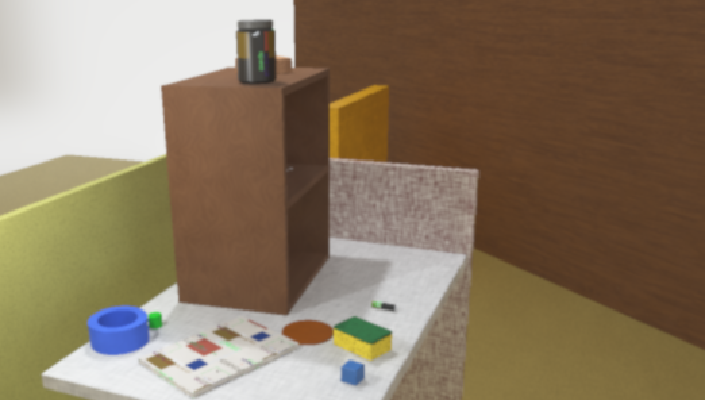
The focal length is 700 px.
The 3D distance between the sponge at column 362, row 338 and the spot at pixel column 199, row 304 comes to 1.3 feet.
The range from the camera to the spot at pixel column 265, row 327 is 4.4 feet.
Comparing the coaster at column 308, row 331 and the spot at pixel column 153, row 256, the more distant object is the spot at pixel column 153, row 256.
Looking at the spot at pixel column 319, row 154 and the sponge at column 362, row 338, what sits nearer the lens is the sponge at column 362, row 338.
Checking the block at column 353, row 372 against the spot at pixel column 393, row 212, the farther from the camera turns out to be the spot at pixel column 393, row 212.
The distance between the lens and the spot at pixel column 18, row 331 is 4.2 feet.
